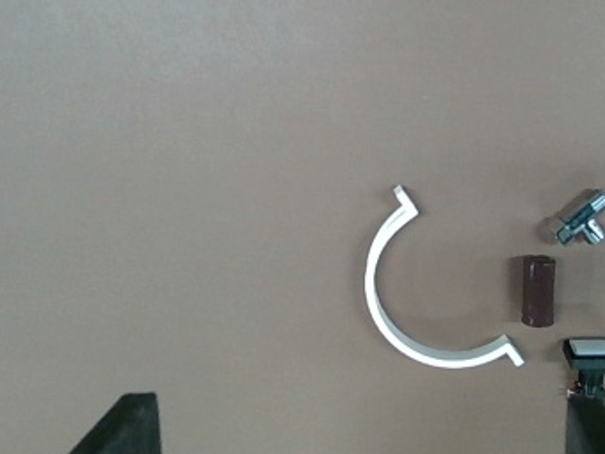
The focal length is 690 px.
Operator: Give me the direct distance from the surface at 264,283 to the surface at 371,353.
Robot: 12.0 centimeters
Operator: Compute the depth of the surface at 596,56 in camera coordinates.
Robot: 57.6 centimeters
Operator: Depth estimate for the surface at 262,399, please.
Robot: 68.4 centimeters
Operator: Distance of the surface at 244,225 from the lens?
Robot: 64.9 centimeters
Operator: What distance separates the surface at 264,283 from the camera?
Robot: 65.9 centimeters
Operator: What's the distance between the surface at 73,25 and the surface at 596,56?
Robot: 46.4 centimeters
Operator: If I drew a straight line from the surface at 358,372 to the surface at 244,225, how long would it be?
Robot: 17.7 centimeters
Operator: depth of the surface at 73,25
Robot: 62.8 centimeters
